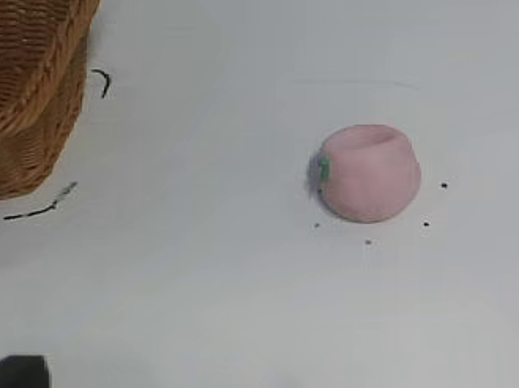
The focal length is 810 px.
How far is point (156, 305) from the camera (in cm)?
44.0
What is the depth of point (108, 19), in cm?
63.8
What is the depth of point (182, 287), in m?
0.447
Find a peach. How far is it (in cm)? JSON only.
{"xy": [368, 174], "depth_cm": 45.7}
